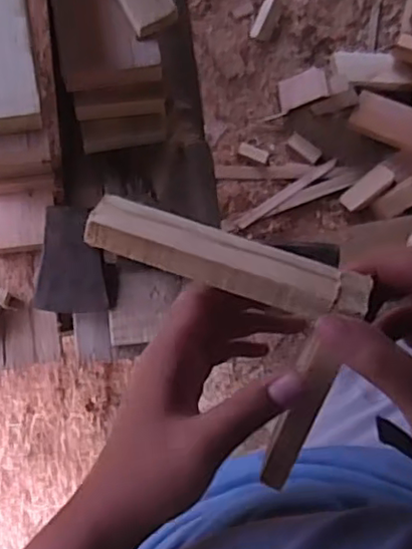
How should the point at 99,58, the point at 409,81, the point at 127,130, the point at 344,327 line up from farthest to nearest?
the point at 409,81 → the point at 127,130 → the point at 99,58 → the point at 344,327

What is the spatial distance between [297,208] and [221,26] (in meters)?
0.433

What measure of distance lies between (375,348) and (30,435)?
42.33 inches

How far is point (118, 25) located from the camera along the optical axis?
1.650 feet

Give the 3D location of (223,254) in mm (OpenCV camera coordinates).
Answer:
(9, -10, 336)

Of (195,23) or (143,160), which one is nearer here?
(143,160)

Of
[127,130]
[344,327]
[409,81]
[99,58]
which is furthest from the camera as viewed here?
[409,81]

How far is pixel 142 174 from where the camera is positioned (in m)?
0.661

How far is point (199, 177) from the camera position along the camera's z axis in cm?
65.6

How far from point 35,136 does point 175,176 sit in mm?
210

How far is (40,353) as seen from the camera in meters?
0.645

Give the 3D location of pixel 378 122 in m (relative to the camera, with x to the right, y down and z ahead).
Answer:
(0.357, -0.317, 1.389)

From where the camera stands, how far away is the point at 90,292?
61.5 centimetres

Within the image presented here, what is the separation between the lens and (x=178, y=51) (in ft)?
2.237

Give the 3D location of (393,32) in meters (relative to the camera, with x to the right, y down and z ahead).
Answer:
(0.411, -0.535, 1.471)

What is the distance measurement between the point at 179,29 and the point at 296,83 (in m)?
0.755

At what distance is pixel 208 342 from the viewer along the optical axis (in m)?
0.418

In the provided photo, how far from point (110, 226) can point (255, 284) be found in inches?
3.20

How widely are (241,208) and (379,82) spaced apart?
1.272ft

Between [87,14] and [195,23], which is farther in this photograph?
[195,23]

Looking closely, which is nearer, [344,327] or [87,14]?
[344,327]

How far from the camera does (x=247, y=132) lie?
1.416m

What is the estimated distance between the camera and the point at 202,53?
1415 mm
